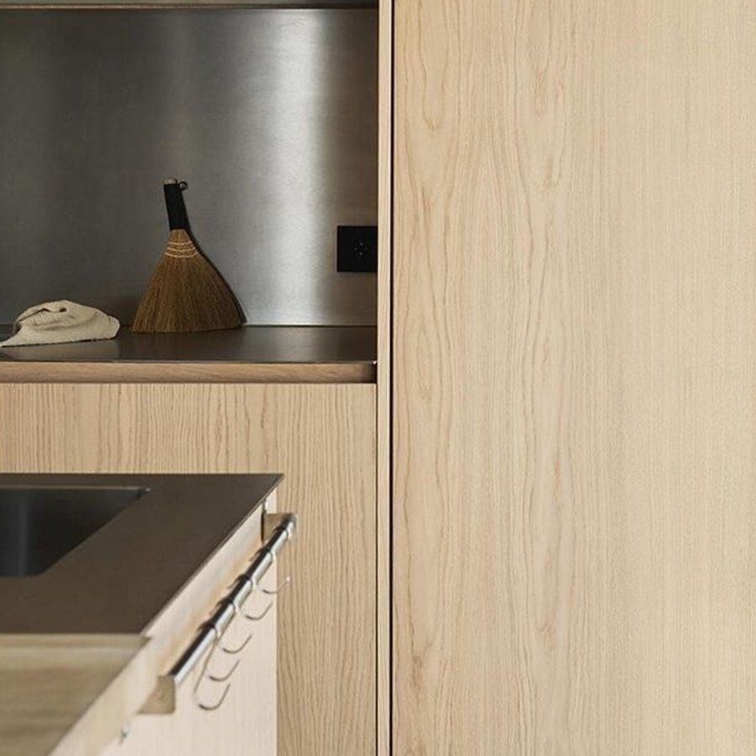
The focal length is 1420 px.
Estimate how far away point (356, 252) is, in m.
2.793
